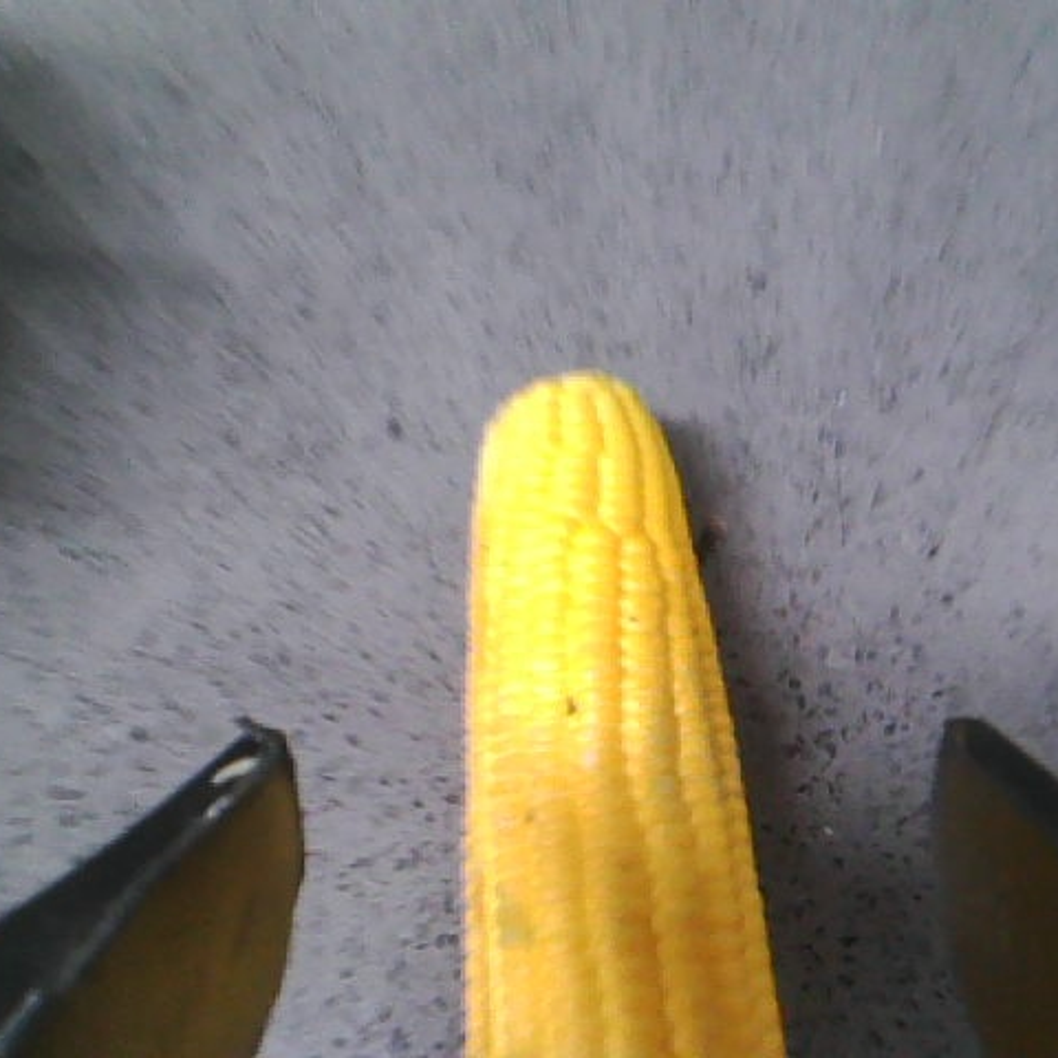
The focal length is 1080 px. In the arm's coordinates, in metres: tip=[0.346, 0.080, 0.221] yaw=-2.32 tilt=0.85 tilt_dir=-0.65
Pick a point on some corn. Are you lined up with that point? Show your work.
Corn: pixel (616, 920)
Where the gripper would land, going straight down: (659, 880)
Error right in the picture ≈ -0.007 m
Error up in the picture ≈ -0.005 m
Picture right, in the arm's axes = (cos(yaw), sin(yaw)) = (cos(-2.32), sin(-2.32)) = (-0.681, -0.732)
Picture up, in the arm's axes = (-sin(yaw), cos(yaw)) = (0.732, -0.681)
Move = error right * picture right + error up * picture up = -0.007 * (-0.681, -0.732) + (-0.005) * (0.732, -0.681) = (0.001, 0.009) m
Goal = tip + move = (0.346, 0.080) + (0.001, 0.009) = (0.347, 0.089) m
Length of the move = sqrt(0.001^2 + 0.009^2) = 0.009 m
Lined up (within 0.02 m)? 0.009 < 0.02, so yes
